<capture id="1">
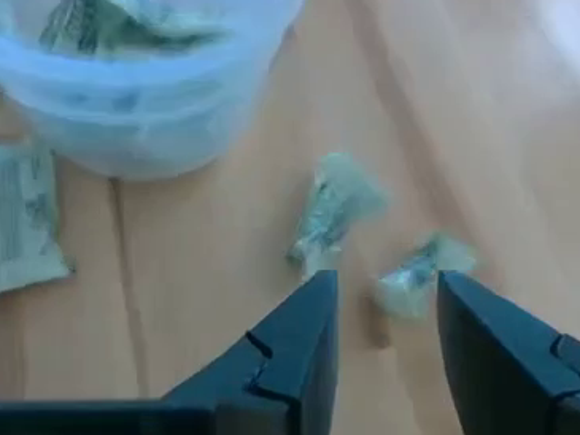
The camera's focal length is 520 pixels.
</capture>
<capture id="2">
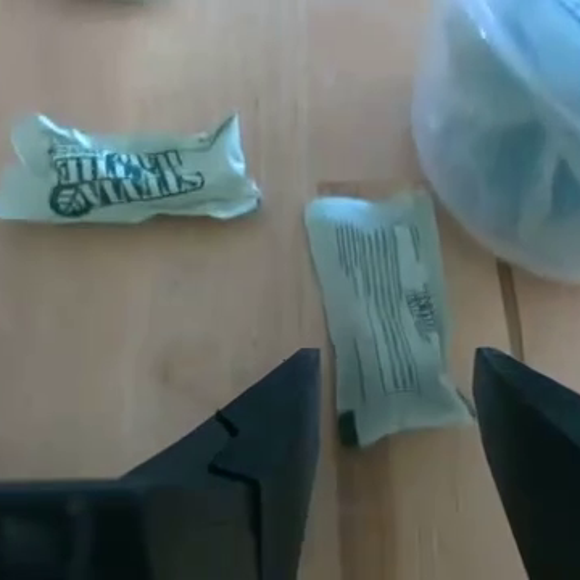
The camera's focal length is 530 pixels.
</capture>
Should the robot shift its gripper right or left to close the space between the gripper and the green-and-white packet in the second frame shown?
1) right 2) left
2)
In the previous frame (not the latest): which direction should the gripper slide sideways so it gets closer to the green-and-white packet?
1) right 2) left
2)
